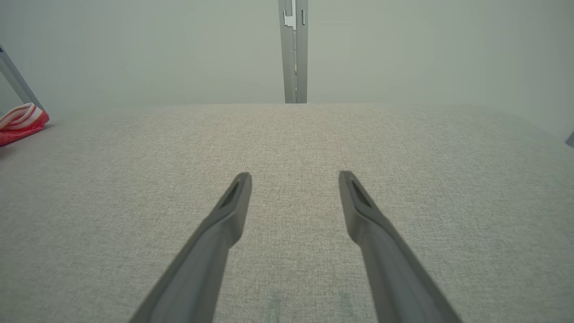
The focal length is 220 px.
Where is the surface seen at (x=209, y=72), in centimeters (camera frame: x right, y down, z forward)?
(-24.7, -28.5, 70.0)

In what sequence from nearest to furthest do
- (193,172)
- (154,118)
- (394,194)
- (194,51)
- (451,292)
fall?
(451,292) < (394,194) < (193,172) < (154,118) < (194,51)

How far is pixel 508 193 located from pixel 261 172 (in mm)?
264

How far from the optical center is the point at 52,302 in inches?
6.36

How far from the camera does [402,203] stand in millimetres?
214

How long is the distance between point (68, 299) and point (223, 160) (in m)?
0.182

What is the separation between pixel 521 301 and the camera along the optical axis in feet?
0.484

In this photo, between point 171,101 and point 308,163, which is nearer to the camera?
point 308,163

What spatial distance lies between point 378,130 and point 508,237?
0.187 m

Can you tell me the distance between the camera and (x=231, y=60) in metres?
0.672

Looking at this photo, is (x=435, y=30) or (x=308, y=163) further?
(x=435, y=30)

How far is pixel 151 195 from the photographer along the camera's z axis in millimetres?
235

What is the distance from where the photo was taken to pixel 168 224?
0.207 metres

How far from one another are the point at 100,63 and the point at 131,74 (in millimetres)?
106

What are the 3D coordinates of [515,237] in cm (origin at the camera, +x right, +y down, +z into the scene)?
(19.8, 6.6, 18.4)

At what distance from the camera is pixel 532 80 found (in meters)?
0.626

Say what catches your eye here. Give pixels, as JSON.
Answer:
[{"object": "garment", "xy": [19, 124]}]

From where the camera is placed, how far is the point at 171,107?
44.9 cm
